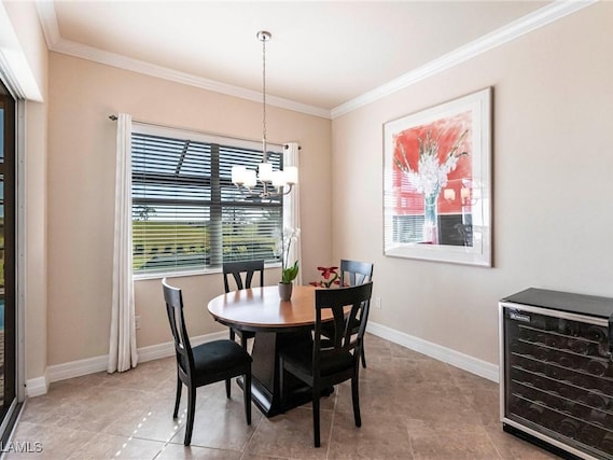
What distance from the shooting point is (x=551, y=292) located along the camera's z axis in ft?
7.53

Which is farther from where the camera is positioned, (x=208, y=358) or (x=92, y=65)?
(x=92, y=65)

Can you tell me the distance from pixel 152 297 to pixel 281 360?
169cm

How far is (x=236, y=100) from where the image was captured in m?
3.74

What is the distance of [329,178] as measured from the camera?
14.8 ft

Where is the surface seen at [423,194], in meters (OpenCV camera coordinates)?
(1.19, -0.36, 3.30)

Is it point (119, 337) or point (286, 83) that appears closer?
point (119, 337)

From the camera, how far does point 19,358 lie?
2515 mm

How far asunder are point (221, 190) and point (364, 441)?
2801 millimetres

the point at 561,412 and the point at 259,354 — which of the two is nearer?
the point at 561,412

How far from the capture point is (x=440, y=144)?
3.14 meters

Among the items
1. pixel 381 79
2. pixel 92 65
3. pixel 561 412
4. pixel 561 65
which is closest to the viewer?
pixel 561 412

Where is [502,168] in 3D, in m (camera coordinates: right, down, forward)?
(1.62, -0.51, 2.68)

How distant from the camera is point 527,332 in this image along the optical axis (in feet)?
6.54

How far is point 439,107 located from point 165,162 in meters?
2.78

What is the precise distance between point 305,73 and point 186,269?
2.40 metres

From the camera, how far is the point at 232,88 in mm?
3668

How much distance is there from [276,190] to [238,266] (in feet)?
4.40

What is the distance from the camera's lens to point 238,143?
12.5ft

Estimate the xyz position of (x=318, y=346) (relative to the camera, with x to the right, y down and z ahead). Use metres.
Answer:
(0.07, 0.69, 1.96)

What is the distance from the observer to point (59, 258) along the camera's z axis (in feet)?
9.28

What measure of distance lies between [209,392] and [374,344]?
71.8 inches

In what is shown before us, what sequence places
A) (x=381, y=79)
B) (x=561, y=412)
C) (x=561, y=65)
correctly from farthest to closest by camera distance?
(x=381, y=79)
(x=561, y=65)
(x=561, y=412)
